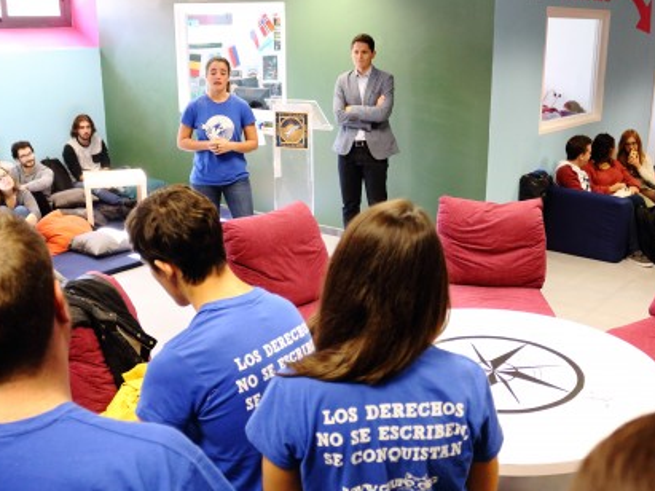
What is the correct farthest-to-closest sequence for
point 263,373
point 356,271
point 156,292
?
point 156,292
point 263,373
point 356,271

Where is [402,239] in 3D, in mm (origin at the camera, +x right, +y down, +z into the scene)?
(146, -11, 1479)

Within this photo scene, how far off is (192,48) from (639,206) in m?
4.60

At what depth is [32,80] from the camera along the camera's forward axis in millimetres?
8114

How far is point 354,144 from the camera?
6.07m

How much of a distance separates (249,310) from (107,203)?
19.6 ft

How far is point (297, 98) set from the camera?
705 centimetres

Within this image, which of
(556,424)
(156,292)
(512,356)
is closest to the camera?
(556,424)

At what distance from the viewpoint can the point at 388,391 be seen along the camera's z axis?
4.76ft

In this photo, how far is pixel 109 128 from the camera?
8.79 m

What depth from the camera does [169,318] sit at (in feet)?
17.4

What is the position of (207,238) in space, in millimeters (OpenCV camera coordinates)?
(-316, -19, 2050)

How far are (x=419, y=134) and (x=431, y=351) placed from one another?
4.97m

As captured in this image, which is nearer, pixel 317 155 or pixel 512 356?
pixel 512 356

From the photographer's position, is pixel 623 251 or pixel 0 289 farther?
pixel 623 251

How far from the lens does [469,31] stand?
5865mm

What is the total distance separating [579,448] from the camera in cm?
232

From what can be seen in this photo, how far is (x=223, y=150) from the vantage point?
5319mm

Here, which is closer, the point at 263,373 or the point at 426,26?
the point at 263,373

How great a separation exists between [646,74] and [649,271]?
9.69ft

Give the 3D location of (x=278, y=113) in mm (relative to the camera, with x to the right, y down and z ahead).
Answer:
(-412, -1105, 6433)

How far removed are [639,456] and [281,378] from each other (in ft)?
3.08

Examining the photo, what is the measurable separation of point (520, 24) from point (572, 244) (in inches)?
73.9
